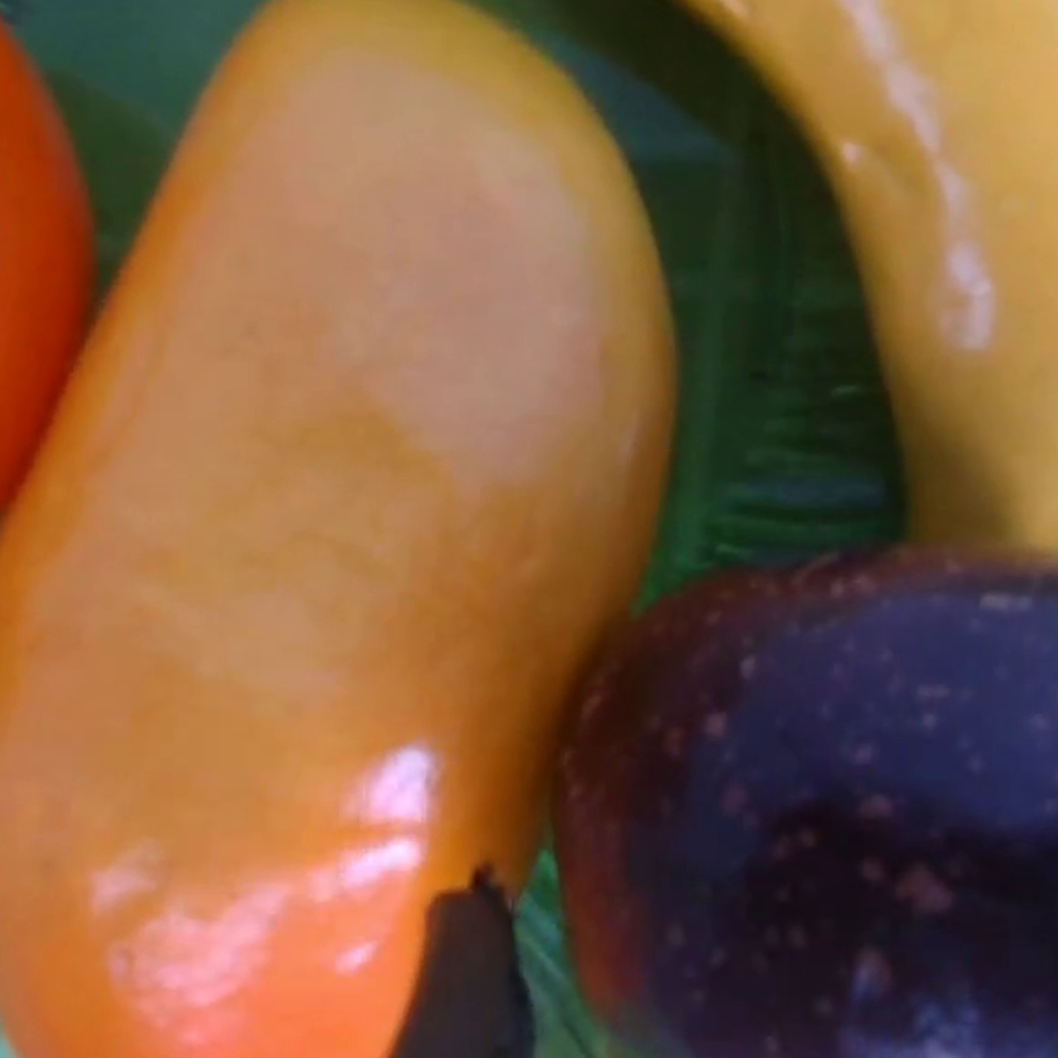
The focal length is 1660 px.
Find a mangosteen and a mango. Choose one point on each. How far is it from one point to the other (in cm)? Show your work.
Mangosteen: pixel (956, 877), depth ≈ 10.6 cm
Mango: pixel (296, 565), depth ≈ 13.9 cm
Difference in the image plane ≈ 4.7 cm
Depth difference = 13.9 - 10.6 = 3.3 cm
Distance = sqrt(difference in the image plane^2 + depth difference^2) = sqrt(4.7^2 + 3.3^2) = 5.7 cm
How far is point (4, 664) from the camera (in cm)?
14.7
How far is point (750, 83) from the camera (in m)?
0.18
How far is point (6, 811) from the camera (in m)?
0.15
